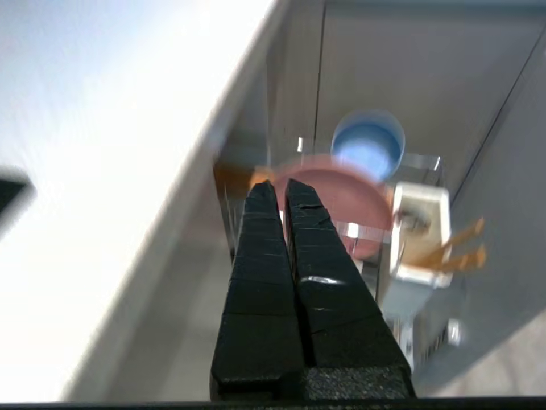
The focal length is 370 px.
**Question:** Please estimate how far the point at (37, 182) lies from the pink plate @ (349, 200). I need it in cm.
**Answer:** 42 centimeters

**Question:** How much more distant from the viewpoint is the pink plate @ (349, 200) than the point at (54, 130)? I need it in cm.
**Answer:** 28 centimeters

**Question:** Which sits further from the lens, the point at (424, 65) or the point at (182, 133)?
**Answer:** the point at (424, 65)

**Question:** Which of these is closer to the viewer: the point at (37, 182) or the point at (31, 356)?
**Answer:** the point at (31, 356)

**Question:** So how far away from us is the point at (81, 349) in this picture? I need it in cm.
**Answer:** 18 centimeters

